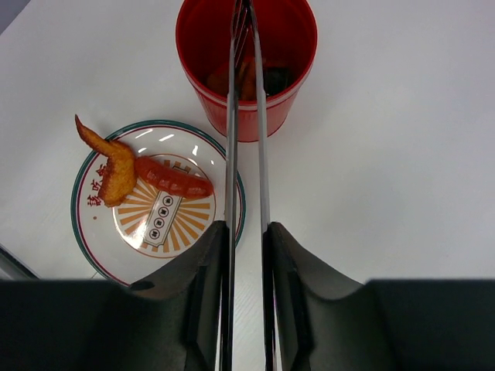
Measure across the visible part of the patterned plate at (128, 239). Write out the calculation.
Real size ≈ 19.7 cm
Edges: (81, 248), (213, 138)
Apparent size = √((213 − 81)² + (248 − 138)²) = 172 px
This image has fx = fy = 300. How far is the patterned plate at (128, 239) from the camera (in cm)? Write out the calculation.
Depth = focal length × real size / apparent size = 300 × 19.7 / 172 = 34.4 cm
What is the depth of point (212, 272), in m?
0.10
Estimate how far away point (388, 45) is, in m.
0.38
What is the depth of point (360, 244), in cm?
36.6
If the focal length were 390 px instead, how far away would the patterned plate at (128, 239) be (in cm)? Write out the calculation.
Depth = focal length × real size / apparent size = 390 × 19.7 / 172 = 44.7 cm
